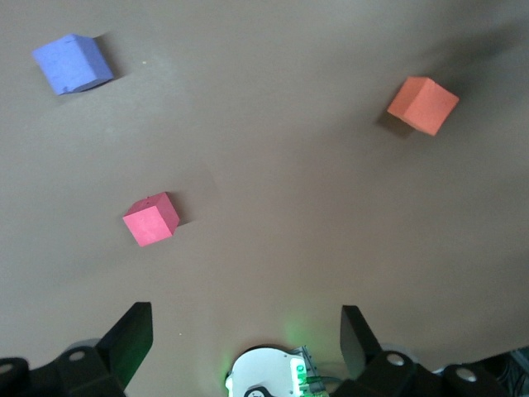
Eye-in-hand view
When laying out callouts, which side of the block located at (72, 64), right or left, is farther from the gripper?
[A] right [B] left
B
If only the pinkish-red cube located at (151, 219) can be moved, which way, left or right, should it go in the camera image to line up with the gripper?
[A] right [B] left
A
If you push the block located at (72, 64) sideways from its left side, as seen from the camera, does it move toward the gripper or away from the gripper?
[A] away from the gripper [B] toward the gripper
B
